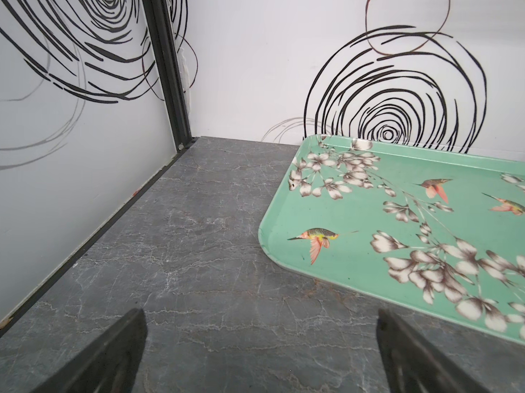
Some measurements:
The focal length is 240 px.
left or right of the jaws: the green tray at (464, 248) right
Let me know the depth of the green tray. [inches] 10.3 in
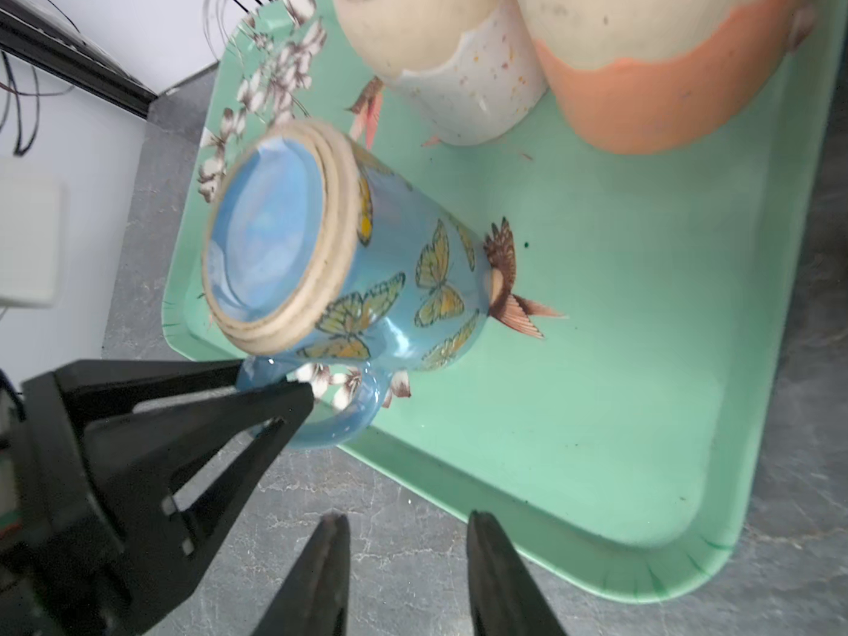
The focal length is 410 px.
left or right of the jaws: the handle left
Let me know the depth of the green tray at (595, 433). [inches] 7.0 in
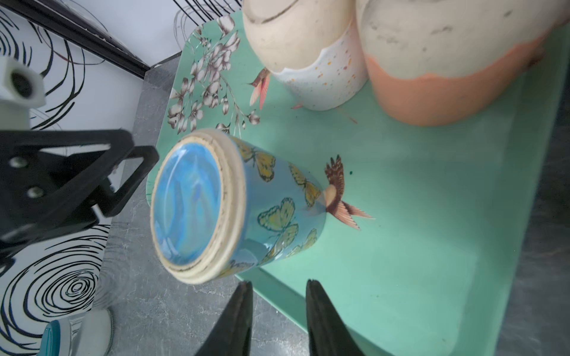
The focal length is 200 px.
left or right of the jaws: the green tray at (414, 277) right
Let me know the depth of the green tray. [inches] 5.6 in
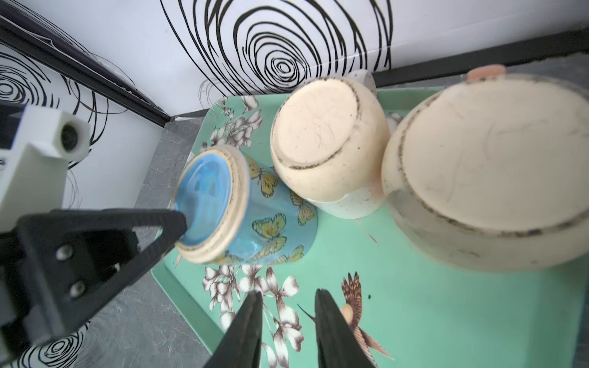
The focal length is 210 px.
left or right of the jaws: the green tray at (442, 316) right
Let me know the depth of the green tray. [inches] 5.8 in
